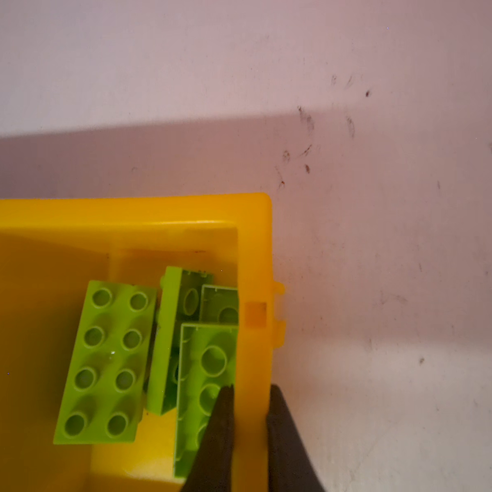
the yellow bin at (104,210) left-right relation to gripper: left
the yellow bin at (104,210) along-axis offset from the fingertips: 34 mm
